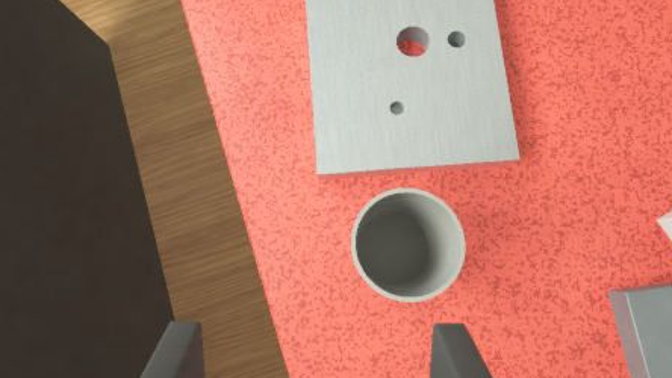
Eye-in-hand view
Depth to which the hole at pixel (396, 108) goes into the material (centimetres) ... 1.2 centimetres
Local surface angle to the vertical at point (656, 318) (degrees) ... 90 degrees
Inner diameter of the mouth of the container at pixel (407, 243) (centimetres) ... 5.9 centimetres
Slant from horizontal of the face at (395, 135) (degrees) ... 0 degrees
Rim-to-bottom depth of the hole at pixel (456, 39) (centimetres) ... 1.8 centimetres
